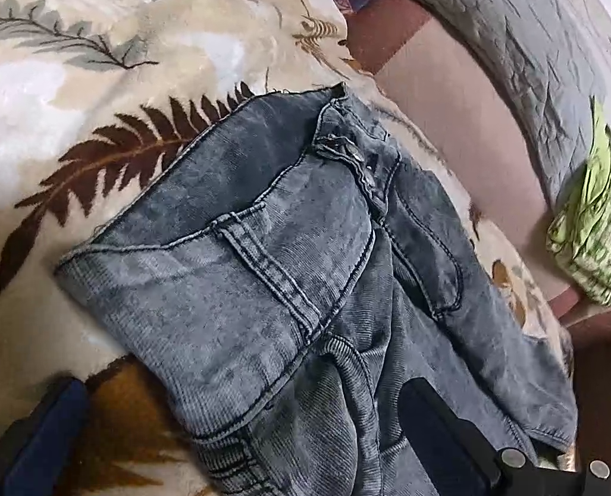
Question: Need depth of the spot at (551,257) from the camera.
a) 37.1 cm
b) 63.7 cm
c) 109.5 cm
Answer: b

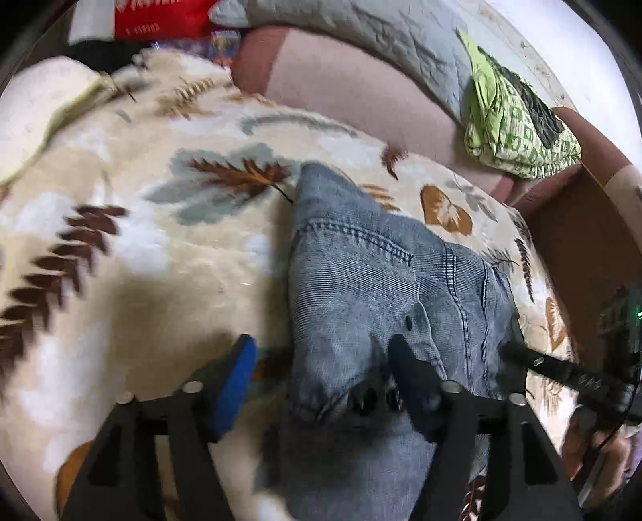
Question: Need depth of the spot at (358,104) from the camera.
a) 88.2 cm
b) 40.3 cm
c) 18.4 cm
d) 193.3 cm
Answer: b

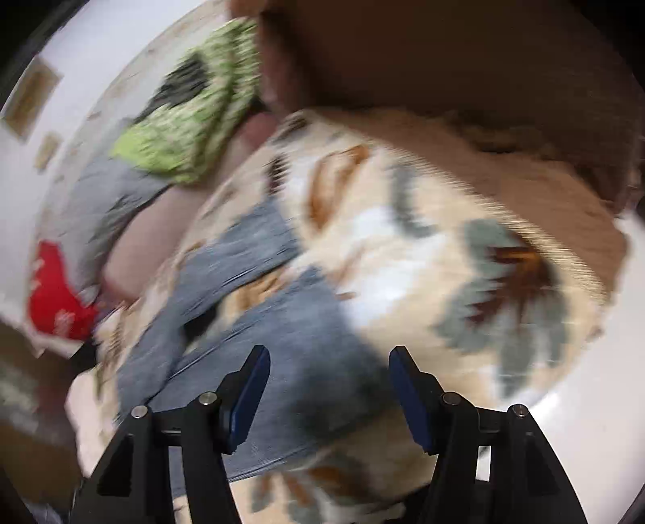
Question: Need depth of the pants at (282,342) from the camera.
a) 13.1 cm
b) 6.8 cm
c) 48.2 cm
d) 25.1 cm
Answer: d

